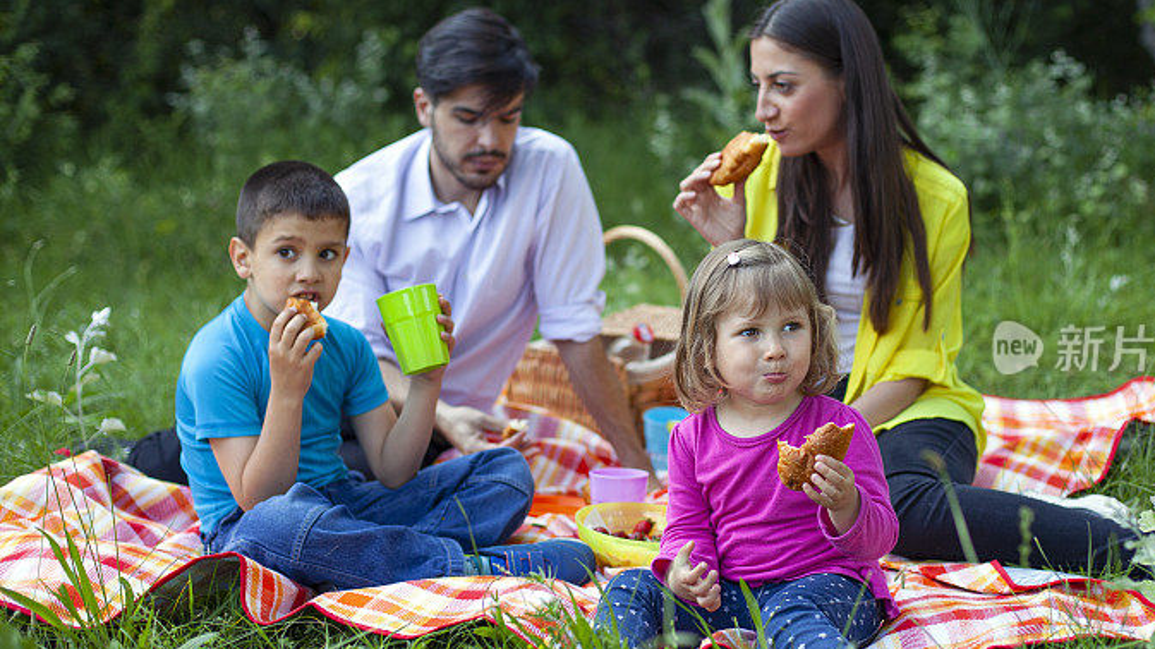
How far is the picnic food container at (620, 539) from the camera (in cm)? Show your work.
Opposite edges: (575, 523), (665, 523)
Physical span ≈ 22.3 cm
Apparent span = 665 − 575 = 90 px
Focal length ≈ 1140 px
Depth = focal length × physical span ÷ apparent span = 1140 × 22.3 ÷ 90 = 282.5 cm
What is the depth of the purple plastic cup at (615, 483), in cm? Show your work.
Opposite edges: (588, 485), (649, 484)
Physical span ≈ 16.9 cm
Apparent span = √((649 − 588)² + (485 − 484)²) = 61 px
Depth = focal length × physical span ÷ apparent span = 1140 × 16.9 ÷ 61 = 315.8 cm
